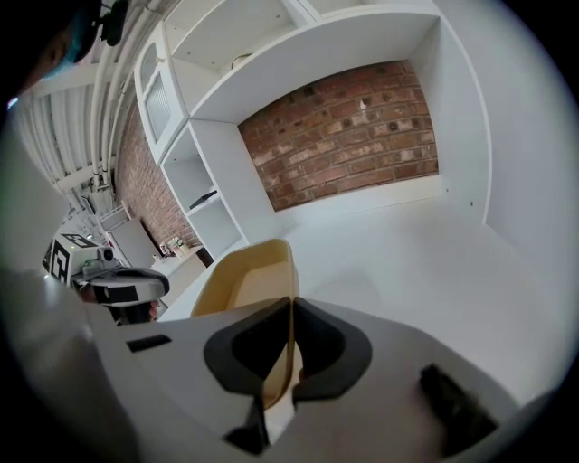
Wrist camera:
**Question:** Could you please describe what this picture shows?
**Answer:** A black gripper is held in front of a white shelving unit with a yellowish tray on its surface and brickwork behind it.

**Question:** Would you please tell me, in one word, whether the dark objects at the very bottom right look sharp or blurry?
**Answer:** Blurry

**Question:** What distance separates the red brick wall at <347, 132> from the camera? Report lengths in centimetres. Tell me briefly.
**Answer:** Around 45.4 centimetres.

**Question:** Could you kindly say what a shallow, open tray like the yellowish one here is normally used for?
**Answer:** It is normally used for holding or carrying small items.

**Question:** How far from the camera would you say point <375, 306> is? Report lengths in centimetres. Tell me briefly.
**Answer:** It's 19.3 centimetres away.

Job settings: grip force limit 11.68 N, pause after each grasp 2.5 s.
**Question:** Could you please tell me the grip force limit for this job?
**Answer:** 11.68 N

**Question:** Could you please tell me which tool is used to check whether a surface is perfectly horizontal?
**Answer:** A spirit level

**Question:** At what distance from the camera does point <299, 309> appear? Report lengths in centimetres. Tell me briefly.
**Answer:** The camera is 9.2 centimetres from point <299, 309>.

